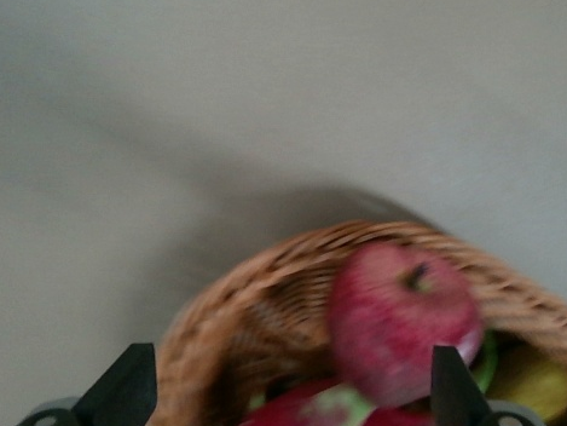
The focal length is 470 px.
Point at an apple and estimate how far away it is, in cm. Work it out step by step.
Location: (400, 301)
Edge pixels: (373, 242), (427, 395)
Size in pixels = √((427 - 373)² + (395 - 242)²) = 162 px
Real size ≈ 8.1 cm
Depth = focal length · real size / size in pixels = 470 · 8.1 / 162 = 23.5 cm
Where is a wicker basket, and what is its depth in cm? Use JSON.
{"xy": [253, 329], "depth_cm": 28.3}
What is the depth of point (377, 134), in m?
0.299
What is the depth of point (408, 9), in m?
0.284
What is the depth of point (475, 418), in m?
0.114
